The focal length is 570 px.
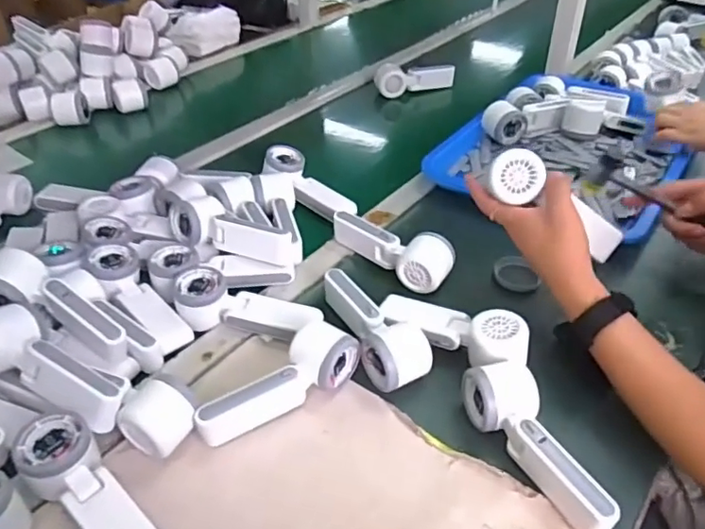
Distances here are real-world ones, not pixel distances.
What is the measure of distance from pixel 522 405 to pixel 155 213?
0.555m

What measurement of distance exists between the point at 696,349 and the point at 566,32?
0.740 meters

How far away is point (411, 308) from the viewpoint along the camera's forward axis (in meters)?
0.623

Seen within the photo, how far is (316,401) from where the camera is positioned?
567mm

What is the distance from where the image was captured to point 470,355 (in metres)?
0.585

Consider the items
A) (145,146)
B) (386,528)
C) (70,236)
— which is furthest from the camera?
(145,146)

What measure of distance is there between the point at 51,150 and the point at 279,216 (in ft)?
2.124

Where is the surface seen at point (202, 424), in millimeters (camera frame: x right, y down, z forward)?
(-135, 145, 513)

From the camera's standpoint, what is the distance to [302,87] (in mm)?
1594

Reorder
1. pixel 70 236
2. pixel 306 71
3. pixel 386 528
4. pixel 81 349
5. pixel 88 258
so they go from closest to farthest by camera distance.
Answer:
pixel 386 528 → pixel 81 349 → pixel 88 258 → pixel 70 236 → pixel 306 71

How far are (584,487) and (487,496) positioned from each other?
0.081m

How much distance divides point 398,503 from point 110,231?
488mm

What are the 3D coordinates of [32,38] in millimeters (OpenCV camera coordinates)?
(-643, -455, 1139)

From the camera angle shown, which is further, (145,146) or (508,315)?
(145,146)

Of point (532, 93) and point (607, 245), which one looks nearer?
point (607, 245)

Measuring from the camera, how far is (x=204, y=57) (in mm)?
1323

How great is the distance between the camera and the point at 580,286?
21.53 inches

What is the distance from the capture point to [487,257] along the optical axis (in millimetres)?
760

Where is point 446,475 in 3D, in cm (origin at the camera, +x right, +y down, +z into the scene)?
(8.4, 18.8, 50.4)

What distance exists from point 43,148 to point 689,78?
1298 mm

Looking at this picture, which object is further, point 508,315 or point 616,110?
point 616,110

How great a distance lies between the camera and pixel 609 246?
61.9cm

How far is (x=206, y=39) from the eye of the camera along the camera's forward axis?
1342 mm
